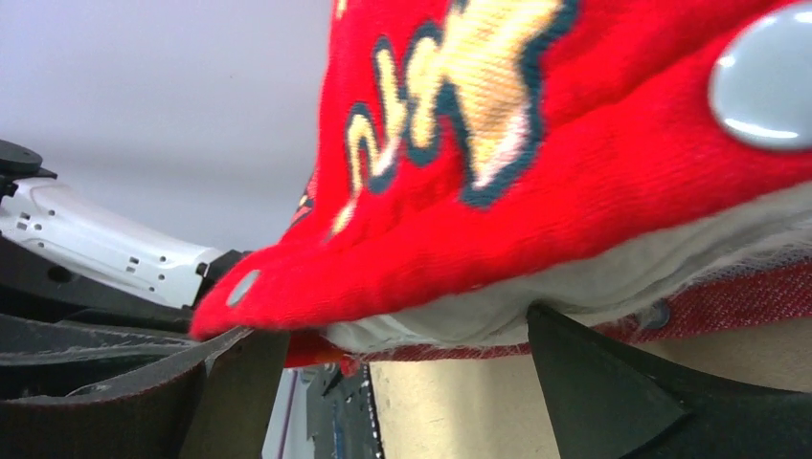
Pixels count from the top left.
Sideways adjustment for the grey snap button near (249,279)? left by 5.1 centimetres
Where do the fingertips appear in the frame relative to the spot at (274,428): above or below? above
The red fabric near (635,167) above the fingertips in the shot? yes
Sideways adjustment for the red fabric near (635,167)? right by 3.3 centimetres
